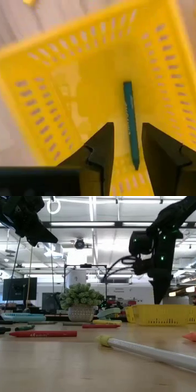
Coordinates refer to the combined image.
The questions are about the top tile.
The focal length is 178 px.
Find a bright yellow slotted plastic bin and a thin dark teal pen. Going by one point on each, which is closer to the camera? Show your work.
Bright yellow slotted plastic bin: at (49, 109), depth ≈ 13.9 cm
Thin dark teal pen: at (130, 122), depth ≈ 16.1 cm
Depths: 13.9 < 16.1
Closer: bright yellow slotted plastic bin
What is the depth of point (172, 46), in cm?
11.8
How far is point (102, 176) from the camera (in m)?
0.056
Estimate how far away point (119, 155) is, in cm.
17.2
